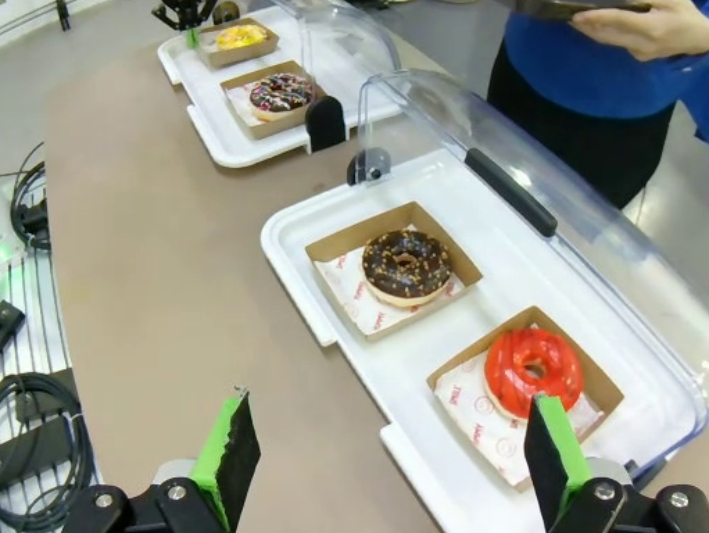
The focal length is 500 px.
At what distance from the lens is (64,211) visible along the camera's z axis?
632mm

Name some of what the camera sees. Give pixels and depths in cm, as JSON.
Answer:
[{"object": "red donut", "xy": [533, 367], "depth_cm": 43.7}]

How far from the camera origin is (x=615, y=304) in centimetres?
30.7

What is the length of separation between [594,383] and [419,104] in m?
0.306

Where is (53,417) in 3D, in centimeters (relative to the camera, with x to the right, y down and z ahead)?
(-41.7, 20.5, 58.4)

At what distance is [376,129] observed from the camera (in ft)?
1.792

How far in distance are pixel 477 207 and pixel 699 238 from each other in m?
1.725

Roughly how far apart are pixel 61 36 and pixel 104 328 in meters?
3.589

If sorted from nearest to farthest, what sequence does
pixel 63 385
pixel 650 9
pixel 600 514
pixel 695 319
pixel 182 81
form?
1. pixel 600 514
2. pixel 695 319
3. pixel 650 9
4. pixel 63 385
5. pixel 182 81

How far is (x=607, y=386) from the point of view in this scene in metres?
0.418

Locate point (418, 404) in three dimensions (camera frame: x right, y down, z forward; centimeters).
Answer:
(5.8, 12.8, 44.9)

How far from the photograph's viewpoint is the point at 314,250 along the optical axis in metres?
0.533

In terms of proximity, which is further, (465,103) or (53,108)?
(53,108)

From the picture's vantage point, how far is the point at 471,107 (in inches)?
17.46

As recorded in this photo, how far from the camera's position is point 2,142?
2.223 metres

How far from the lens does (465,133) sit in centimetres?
39.9

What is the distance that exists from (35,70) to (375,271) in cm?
336.2

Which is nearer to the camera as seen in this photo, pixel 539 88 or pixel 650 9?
pixel 650 9
